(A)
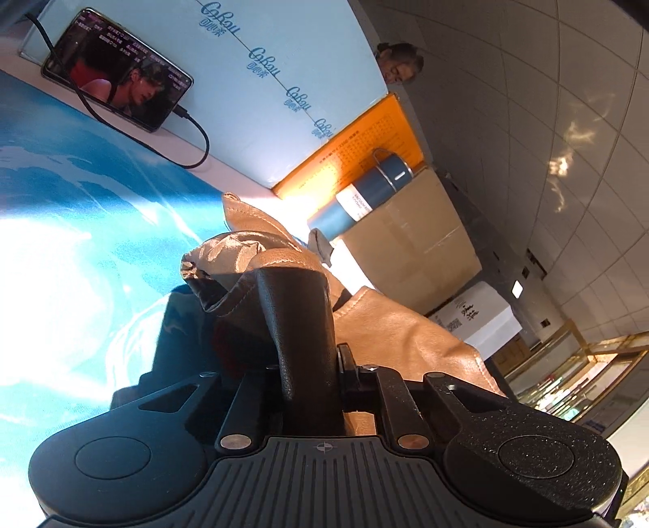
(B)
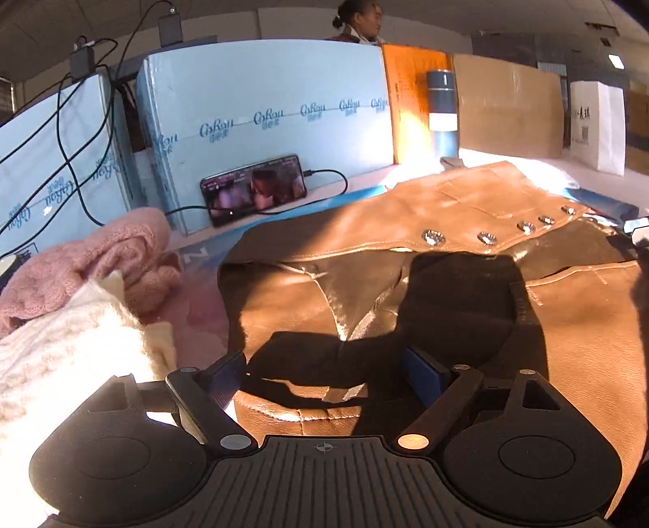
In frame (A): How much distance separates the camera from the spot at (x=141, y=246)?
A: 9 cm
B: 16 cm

B

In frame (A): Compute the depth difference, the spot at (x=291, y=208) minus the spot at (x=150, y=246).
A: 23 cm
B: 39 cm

B

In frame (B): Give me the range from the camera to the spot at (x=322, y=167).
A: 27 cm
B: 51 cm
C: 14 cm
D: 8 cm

B

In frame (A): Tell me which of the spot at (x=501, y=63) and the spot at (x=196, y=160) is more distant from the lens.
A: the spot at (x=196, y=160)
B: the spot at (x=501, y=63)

B

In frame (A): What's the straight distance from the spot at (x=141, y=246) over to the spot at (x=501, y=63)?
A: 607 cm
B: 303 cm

B

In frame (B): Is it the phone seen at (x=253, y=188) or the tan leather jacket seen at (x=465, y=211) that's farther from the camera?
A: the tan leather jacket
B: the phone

B

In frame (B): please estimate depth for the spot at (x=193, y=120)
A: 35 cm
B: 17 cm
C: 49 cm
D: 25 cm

A

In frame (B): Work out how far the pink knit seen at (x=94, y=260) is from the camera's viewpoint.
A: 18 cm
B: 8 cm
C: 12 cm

A

